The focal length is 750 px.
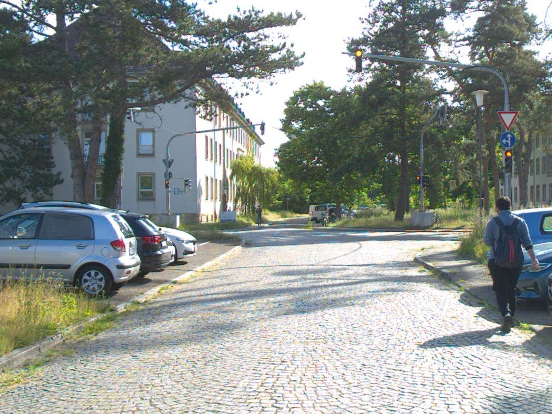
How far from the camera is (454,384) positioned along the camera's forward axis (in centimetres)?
647

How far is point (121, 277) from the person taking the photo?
529 inches

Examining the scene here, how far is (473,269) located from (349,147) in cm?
4009

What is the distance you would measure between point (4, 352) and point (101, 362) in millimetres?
1070

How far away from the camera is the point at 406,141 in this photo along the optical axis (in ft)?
177

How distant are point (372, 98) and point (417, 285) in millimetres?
44911

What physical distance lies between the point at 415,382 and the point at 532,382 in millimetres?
1082

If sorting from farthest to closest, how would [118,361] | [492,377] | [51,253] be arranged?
[51,253]
[118,361]
[492,377]

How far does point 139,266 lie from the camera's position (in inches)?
569

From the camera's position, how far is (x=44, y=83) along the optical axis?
3109cm

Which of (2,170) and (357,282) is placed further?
(2,170)

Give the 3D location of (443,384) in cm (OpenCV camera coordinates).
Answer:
(147, 148, 650)

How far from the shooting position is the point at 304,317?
10.4 metres

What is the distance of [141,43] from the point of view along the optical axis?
3207 cm

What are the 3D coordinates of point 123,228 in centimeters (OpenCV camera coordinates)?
(-290, 39, 1457)

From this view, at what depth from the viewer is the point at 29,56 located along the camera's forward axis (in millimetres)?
31403

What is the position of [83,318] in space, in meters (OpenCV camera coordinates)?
(-2.68, 1.48, 10.71)

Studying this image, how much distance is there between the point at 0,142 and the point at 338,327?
167ft

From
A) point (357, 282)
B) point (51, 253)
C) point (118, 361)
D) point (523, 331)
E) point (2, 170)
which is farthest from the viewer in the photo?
point (2, 170)

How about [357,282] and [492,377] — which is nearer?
[492,377]

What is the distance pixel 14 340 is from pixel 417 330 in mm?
4726

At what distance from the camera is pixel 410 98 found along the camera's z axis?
55.2 meters

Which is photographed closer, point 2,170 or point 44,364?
point 44,364
